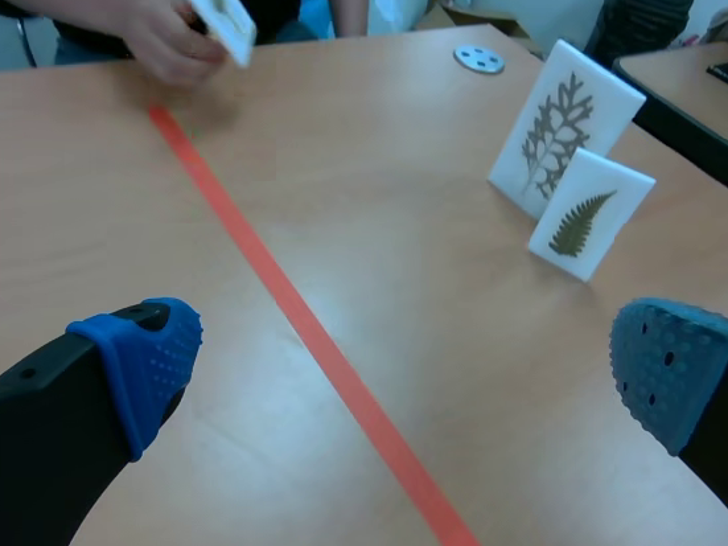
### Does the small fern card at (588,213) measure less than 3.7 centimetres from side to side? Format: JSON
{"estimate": false}

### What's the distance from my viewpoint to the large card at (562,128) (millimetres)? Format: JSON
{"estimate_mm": 466}

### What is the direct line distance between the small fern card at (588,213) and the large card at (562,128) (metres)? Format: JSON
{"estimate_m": 0.085}

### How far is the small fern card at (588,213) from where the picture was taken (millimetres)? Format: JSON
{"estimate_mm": 442}

